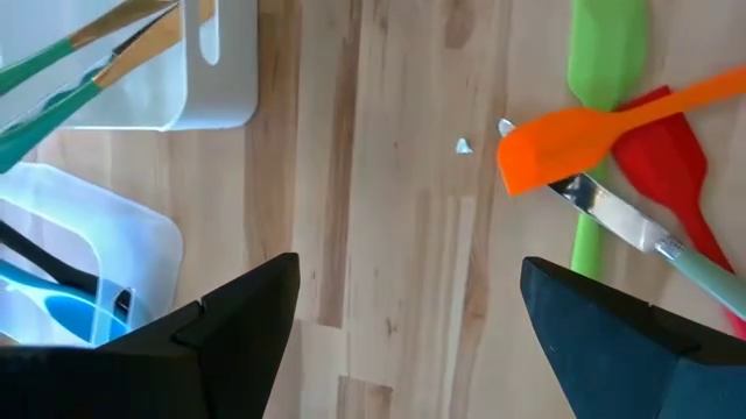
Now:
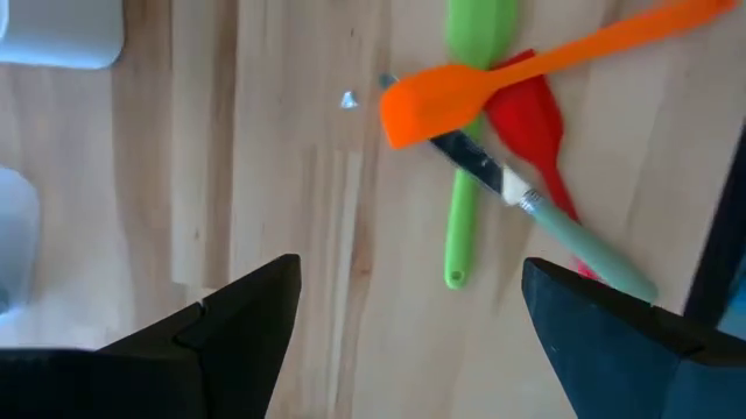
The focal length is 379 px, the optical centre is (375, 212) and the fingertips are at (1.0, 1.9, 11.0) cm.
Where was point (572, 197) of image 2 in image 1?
[722, 245]
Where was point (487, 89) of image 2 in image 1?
[614, 130]
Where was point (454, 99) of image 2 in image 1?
[575, 142]
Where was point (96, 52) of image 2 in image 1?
[234, 114]
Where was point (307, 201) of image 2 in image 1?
[419, 246]
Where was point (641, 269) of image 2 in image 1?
out of view
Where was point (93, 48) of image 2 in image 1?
[233, 111]
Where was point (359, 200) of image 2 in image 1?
[473, 244]
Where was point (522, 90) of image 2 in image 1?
[655, 130]
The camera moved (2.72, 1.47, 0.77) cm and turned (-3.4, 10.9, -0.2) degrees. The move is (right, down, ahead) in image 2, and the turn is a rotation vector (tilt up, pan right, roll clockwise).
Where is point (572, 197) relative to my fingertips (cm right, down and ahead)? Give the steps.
In image 1: (722, 245)
Lens distortion: small
Without the rotation = (722, 245) rotated by (3.4, -10.9, 0.2) degrees = (607, 220)
Parallax in x = 607 − 572 = 35 px
Pixels from centre = 607 − 375 = 232 px
Depth = (focal length × move right − pixels from centre × move ahead) ÷ parallax = (379 × 2.72 − 232 × 0.77) ÷ 35 = (1030.88 − 178.64) ÷ 35 = 852.24 ÷ 35 = 24.3 cm
Right of the camera = (x − centre x) × depth ÷ focal length = (572 − 375) × 24.3 ÷ 379 = 12.6 cm
Down from the camera = (y − centre y) × depth ÷ focal length = (197 − 212) × 24.3 ÷ 379 = -1.0 cm
From the fingertips = (right, down, depth) − fingertips = (12.6, -1.0, 24.3) − (1.0, 1.9, 11.0) = (11.6, -2.9, 13.3) cm
Would the fingertips close on that exact spot? no
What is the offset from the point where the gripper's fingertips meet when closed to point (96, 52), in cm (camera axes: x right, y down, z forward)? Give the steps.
In image 1: (234, 114)
Lens distortion: too large to triangulate
Depth by eye ≈ 22.8 cm
Right of the camera ≈ -17.1 cm
Down from the camera ≈ -9.8 cm
From the fingertips = (right, down, depth) − fingertips = (-17.1, -9.8, 22.8) − (1.0, 1.9, 11.0) = (-18.1, -11.7, 11.8) cm
Would the fingertips close on that exact spot? no
